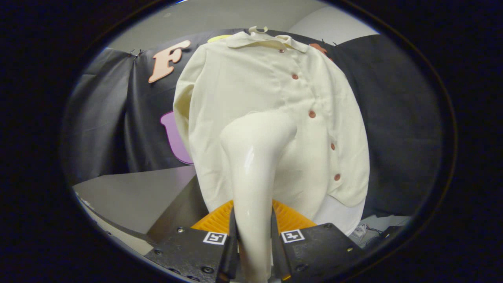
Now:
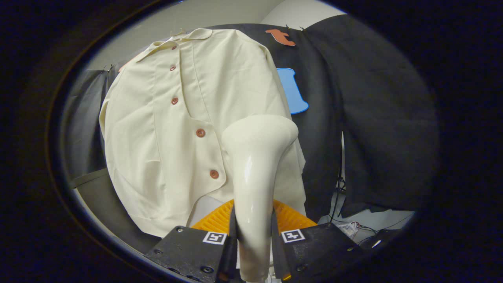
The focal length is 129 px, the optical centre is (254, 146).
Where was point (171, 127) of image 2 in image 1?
[315, 139]
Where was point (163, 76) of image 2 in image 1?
[287, 82]
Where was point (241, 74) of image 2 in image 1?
[343, 102]
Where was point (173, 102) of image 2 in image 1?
[310, 115]
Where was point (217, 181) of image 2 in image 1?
[336, 183]
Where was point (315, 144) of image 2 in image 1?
hidden
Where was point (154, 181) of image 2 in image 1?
[289, 190]
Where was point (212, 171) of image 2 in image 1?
[334, 176]
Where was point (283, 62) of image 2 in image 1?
hidden
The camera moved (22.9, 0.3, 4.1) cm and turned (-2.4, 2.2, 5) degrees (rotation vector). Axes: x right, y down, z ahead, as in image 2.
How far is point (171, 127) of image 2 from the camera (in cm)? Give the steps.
Same point in image 1: (315, 139)
Lens distortion: too large to triangulate
Depth by eye: about 17.3 cm
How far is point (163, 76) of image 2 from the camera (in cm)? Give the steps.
Same point in image 1: (287, 82)
Lens distortion: too large to triangulate
Depth by eye: about 17.2 cm
